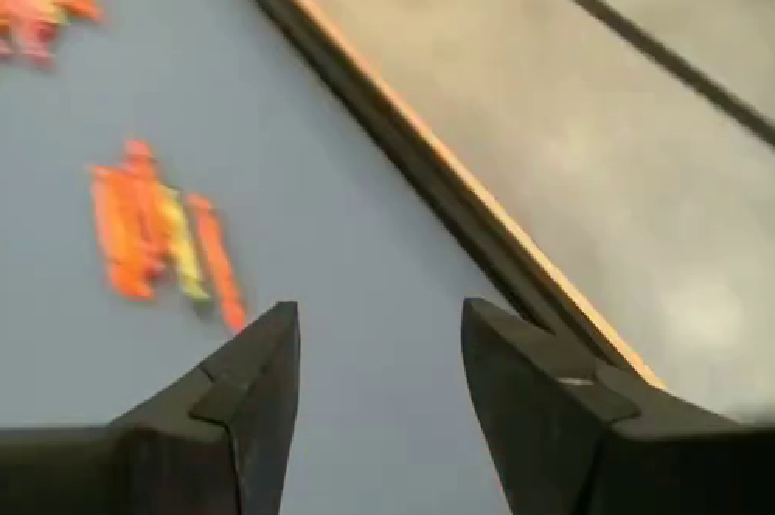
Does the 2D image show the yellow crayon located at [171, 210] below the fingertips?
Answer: no
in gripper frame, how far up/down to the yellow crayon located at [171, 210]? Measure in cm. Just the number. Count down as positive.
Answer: 3.4
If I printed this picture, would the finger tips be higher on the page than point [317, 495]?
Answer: yes
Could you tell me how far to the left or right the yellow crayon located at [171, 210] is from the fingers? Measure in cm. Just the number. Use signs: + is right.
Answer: -11.0
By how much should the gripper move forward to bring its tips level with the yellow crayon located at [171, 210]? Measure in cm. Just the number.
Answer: 20.8
